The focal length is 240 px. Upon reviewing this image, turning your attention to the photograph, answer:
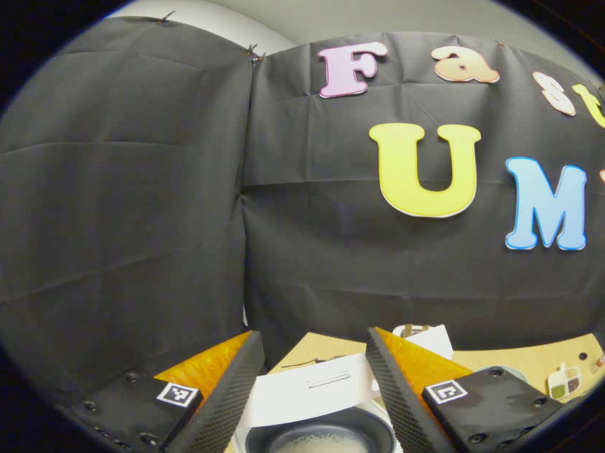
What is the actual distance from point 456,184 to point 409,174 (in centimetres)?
14.4

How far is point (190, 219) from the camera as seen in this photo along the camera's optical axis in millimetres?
713

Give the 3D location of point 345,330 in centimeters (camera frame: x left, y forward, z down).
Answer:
(-15.3, 74.0, 42.2)

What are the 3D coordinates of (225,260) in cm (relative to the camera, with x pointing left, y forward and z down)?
(29.3, 83.5, 14.3)

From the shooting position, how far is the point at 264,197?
0.856 meters

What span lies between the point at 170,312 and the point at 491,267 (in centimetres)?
101.0

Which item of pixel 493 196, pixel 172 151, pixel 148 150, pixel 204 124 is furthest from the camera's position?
pixel 204 124

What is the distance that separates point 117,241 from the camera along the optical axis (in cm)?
49.1

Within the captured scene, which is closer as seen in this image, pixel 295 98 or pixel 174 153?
pixel 174 153

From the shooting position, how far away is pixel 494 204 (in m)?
0.484

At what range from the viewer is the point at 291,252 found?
2.669ft

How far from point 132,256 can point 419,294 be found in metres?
0.868

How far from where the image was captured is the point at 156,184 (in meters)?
0.600

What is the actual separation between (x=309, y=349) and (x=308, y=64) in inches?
49.26

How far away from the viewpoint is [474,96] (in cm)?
45.7

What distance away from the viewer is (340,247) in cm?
72.7

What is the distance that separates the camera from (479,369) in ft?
1.249

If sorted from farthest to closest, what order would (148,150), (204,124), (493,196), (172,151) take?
(204,124)
(172,151)
(148,150)
(493,196)

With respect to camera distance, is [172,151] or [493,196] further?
[172,151]

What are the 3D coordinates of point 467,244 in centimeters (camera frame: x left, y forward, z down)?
(-47.1, 53.7, 5.4)

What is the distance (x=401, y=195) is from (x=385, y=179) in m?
0.071

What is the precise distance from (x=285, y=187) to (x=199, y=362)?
2.474ft
